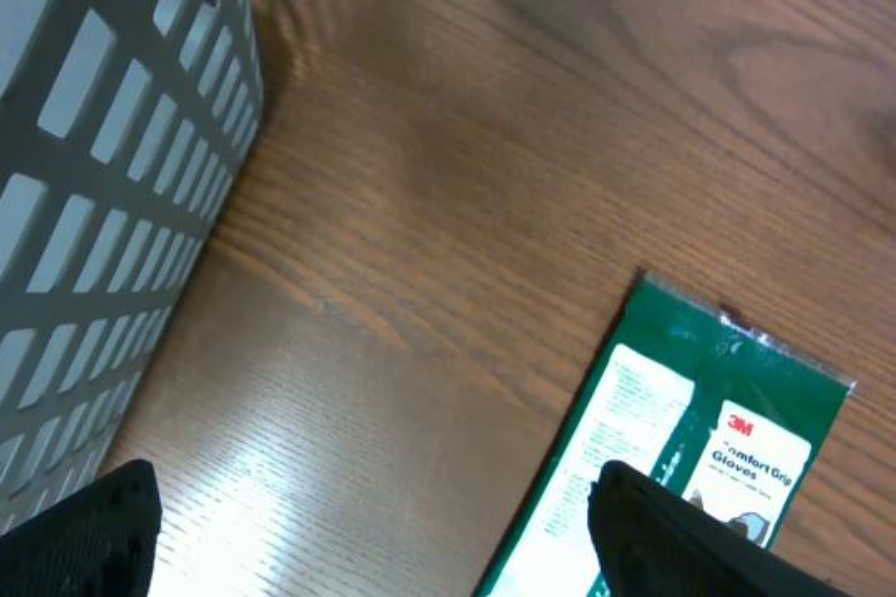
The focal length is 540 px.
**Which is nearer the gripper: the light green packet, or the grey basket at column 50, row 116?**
The grey basket.

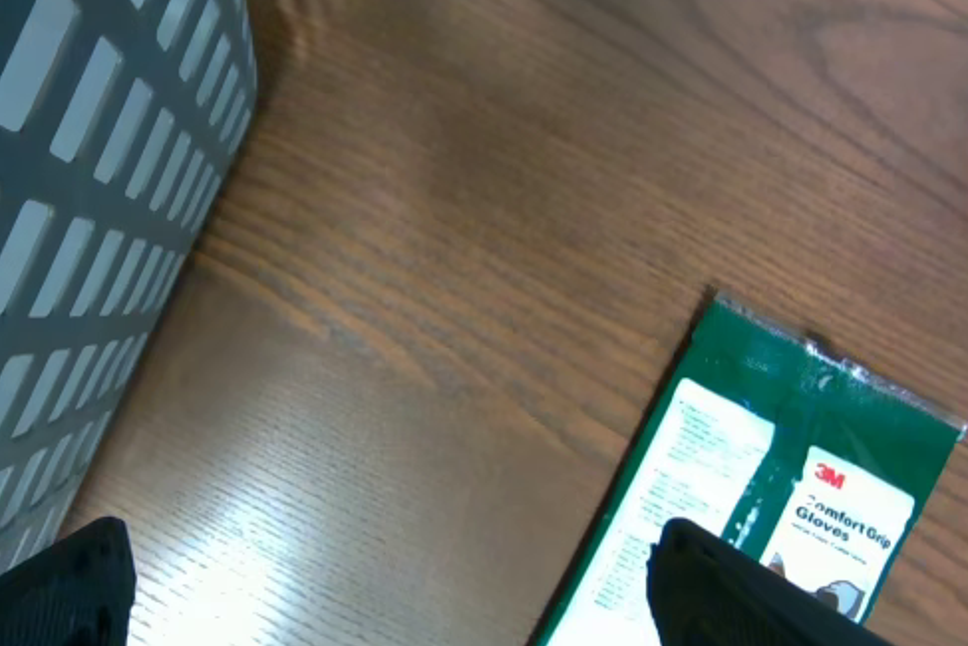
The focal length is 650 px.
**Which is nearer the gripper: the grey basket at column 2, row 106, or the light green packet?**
The grey basket.

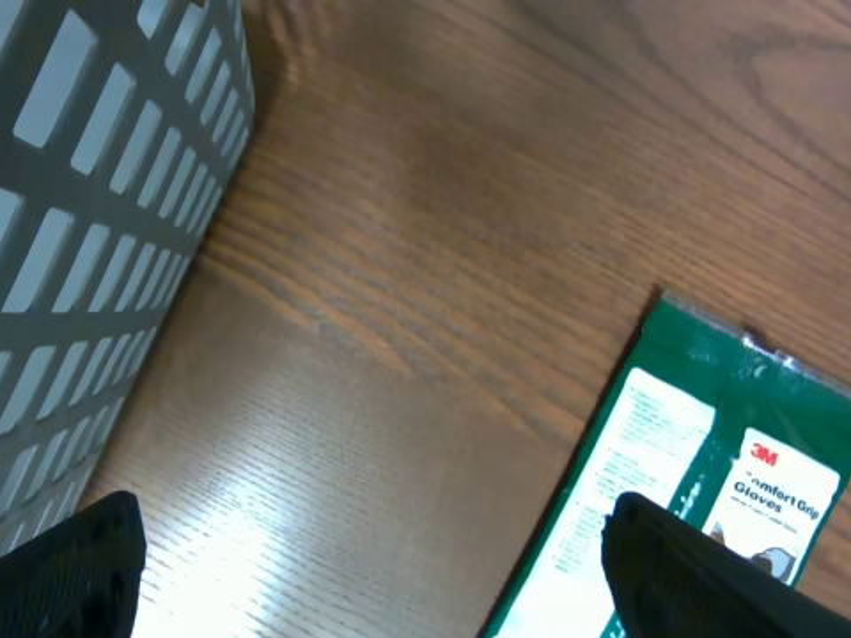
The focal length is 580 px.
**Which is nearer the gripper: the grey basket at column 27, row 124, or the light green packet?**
The grey basket.

